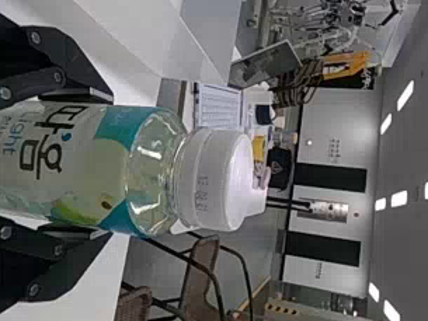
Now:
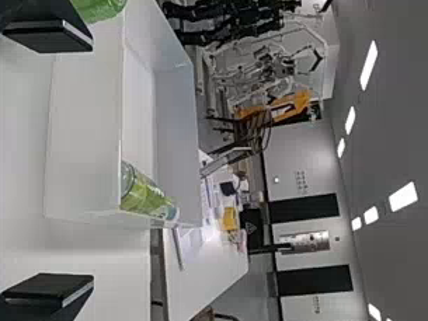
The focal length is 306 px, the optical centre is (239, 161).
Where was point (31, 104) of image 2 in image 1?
out of view
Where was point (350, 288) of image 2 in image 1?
[356, 263]
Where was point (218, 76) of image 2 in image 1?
[276, 11]
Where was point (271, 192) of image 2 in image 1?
[301, 153]
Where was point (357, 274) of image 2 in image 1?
[367, 252]
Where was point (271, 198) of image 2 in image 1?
[299, 159]
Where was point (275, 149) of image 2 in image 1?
[316, 110]
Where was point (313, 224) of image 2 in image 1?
[336, 195]
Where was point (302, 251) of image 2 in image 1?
[318, 218]
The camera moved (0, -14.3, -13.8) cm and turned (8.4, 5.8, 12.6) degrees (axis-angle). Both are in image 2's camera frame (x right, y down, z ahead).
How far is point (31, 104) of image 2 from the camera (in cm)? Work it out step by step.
Match in image 1: out of view, so can't triangulate
Estimated depth ~ 31.4 cm
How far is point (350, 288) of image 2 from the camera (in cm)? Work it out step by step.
Match in image 1: (356, 263)
Lens distortion: small
Without the rotation = (356, 263) rotated by (-8.4, -5.8, -12.6) degrees = (352, 285)
Disparity in y = 285 - 288 = -3 px, too small to triangulate
Estimated depth ~ 782.9 cm
